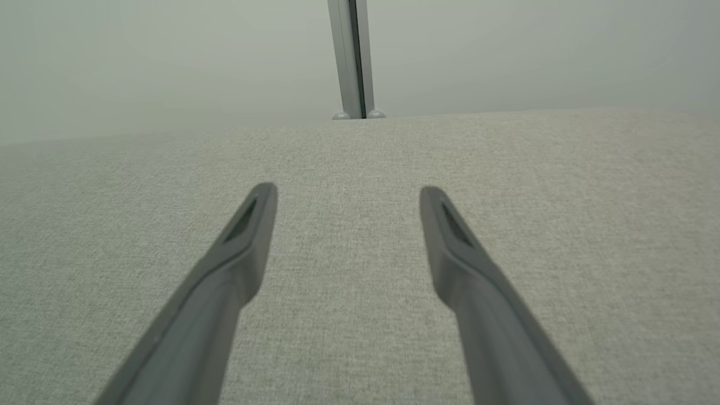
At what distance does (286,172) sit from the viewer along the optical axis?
33.0 centimetres

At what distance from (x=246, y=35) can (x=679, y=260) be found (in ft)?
2.25

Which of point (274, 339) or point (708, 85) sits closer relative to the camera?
point (274, 339)

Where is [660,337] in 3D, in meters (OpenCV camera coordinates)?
(0.147, 0.066, 0.181)

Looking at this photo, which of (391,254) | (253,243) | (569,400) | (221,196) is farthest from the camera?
(221,196)

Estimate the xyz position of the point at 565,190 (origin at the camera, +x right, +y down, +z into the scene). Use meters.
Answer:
(0.153, -0.009, 0.274)

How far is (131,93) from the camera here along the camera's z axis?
0.76 m

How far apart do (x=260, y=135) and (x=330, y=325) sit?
27.5 centimetres

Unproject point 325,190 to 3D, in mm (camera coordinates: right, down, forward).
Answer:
(-29, -11, 299)

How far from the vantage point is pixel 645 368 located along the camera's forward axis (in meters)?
0.17

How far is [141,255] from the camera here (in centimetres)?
25.7

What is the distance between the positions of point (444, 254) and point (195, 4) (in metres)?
0.73

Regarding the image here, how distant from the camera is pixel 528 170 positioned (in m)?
0.30

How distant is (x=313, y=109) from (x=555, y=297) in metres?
0.61

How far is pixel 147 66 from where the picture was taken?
0.71 m

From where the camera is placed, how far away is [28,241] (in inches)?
11.22

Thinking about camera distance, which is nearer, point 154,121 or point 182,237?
point 182,237

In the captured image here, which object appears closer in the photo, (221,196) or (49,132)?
(221,196)

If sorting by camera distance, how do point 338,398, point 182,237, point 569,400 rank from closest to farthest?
point 569,400 → point 338,398 → point 182,237

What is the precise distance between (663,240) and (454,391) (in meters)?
0.17

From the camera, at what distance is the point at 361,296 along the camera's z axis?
0.703 feet

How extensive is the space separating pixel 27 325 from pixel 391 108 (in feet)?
2.01

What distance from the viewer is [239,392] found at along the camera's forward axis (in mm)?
179
